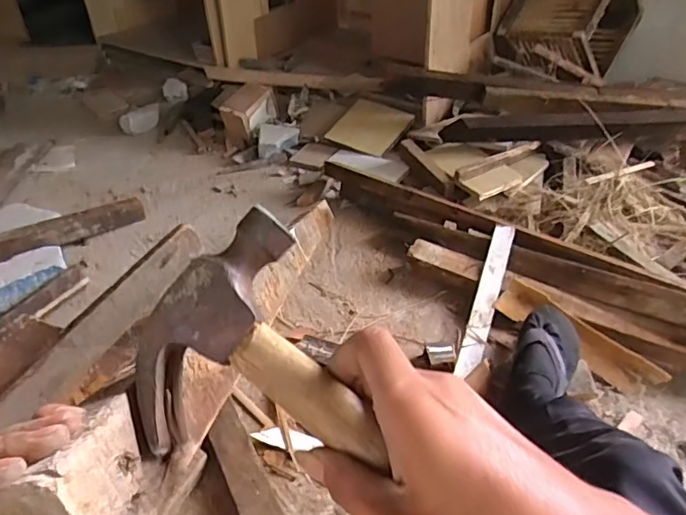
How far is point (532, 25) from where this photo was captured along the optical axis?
181.3 cm

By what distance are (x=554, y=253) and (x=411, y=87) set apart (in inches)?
26.22

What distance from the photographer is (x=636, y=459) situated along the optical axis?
1.584 ft

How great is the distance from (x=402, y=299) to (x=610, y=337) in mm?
412

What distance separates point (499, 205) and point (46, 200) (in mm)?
1291

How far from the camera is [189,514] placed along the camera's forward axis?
0.83 metres

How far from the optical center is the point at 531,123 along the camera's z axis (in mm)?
1577

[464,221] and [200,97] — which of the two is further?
[200,97]

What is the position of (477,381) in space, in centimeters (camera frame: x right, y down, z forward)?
(24.4, 22.5, 97.5)

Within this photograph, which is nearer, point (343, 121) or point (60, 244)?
point (60, 244)

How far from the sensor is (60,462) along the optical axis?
206 millimetres

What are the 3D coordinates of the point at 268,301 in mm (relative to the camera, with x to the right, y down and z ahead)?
(-76, 45, 545)

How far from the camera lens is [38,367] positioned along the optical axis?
2.306 ft

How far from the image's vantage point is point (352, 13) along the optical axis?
2.42 meters

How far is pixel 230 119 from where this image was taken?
171.2 cm

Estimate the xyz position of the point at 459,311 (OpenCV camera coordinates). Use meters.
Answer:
(0.242, 0.112, 1.120)

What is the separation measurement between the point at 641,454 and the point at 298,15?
245.5 cm

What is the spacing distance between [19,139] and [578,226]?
1871 mm

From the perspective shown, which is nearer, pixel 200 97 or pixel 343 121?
pixel 343 121

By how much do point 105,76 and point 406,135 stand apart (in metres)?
1.39

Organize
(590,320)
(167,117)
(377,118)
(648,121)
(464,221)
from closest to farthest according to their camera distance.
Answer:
(590,320), (464,221), (648,121), (377,118), (167,117)

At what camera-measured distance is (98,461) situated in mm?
224

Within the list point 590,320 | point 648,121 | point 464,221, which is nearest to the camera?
point 590,320
